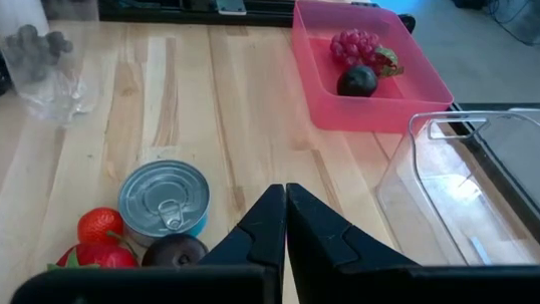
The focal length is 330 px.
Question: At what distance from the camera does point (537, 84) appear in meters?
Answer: 2.34 meters

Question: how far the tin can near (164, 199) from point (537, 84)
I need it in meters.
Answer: 2.89 meters

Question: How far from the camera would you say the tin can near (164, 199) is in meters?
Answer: 0.31 meters

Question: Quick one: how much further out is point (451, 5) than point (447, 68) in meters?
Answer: 0.77 meters

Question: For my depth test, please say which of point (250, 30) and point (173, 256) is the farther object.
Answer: Point (250, 30)

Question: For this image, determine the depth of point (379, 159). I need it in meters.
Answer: 0.44 meters

